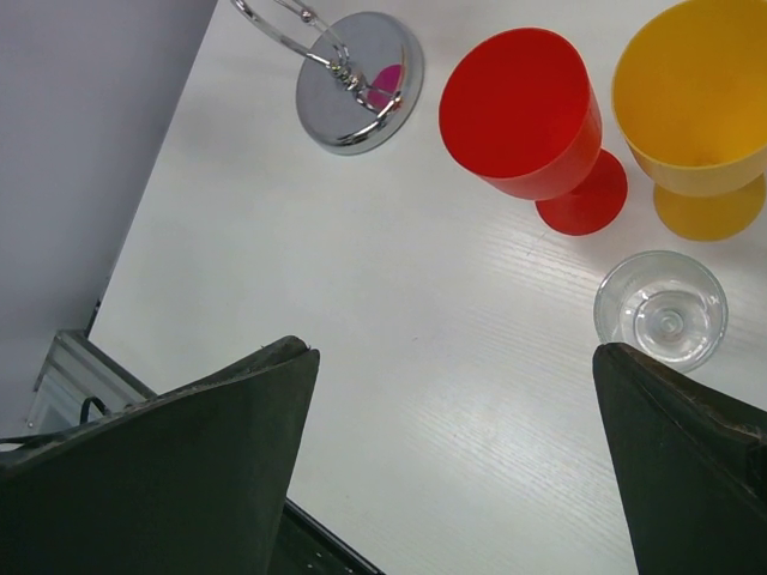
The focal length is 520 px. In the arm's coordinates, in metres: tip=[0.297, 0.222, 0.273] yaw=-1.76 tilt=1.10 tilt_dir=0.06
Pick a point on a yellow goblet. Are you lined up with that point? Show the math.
Yellow goblet: at (714, 65)
Where the gripper would land if lowered vertically: (613, 364)
Error right in the picture ≈ 0.080 m
Error up in the picture ≈ 0.152 m
Picture right, in the arm's axes = (cos(yaw), sin(yaw)) = (cos(-1.76), sin(-1.76)) = (-0.188, -0.982)
Picture up, in the arm's axes = (-sin(yaw), cos(yaw)) = (0.982, -0.188)
Move = error right × picture right + error up × picture up = 0.080 × (-0.188, -0.982) + 0.152 × (0.982, -0.188) = (0.134, -0.107) m
Target = tip + move = (0.297, 0.222) + (0.134, -0.107) = (0.431, 0.115) m
Distance to move = √(0.134² + (-0.107)²) = 0.171 m
Lined up (within 0.02 m)? 0.171 ≥ 0.02, so no
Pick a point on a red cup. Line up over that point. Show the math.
Red cup: at (517, 110)
Where the gripper would land if lowered vertically: (613, 364)
Error right in the picture ≈ -0.030 m
Error up in the picture ≈ 0.151 m
Picture right, in the arm's axes = (cos(yaw), sin(yaw)) = (cos(-1.76), sin(-1.76)) = (-0.188, -0.982)
Picture up, in the arm's axes = (-sin(yaw), cos(yaw)) = (0.982, -0.188)
Move = error right × picture right + error up × picture up = -0.030 × (-0.188, -0.982) + 0.151 × (0.982, -0.188) = (0.154, 0.001) m
Target = tip + move = (0.297, 0.222) + (0.154, 0.001) = (0.451, 0.223) m
Distance to move = √(0.154² + 0.001²) = 0.154 m
Lined up to begin with (within 0.02 m)? 0.154 ≥ 0.02, so no
